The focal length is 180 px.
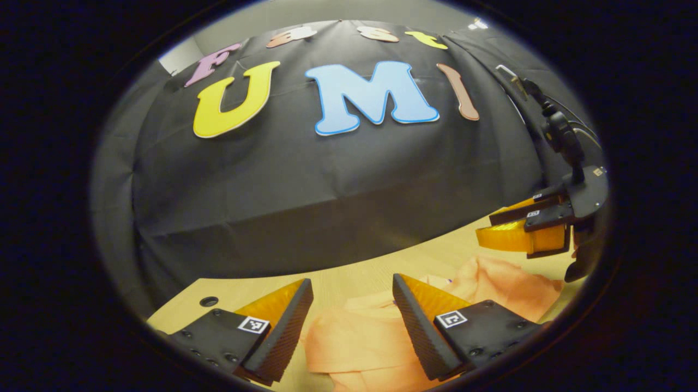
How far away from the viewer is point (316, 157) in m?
0.436

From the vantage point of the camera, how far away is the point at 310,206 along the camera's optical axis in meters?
0.420

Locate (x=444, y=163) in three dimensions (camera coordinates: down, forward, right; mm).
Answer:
(-124, 452, 283)

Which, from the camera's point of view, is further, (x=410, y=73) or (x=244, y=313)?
(x=410, y=73)

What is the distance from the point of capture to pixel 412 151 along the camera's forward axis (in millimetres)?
444

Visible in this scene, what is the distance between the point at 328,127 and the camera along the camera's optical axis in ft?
1.443

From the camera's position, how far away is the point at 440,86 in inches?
16.73

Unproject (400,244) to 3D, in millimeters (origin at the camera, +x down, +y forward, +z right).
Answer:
(141, 451, 141)

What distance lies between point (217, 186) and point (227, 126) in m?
0.227

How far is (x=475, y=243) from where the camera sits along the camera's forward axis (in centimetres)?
33.0

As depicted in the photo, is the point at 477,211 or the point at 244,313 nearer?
the point at 244,313

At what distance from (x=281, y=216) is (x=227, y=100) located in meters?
0.535

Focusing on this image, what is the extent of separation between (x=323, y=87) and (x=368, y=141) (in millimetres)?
255

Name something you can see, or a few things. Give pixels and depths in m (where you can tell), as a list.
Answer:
- wooden table (360, 275): 0.343 m
- black cloth wall (327, 190): 0.427 m
- orange shirt (354, 343)

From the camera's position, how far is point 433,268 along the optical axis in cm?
29.7

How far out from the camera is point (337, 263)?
0.431 metres

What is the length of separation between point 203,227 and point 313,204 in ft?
1.195
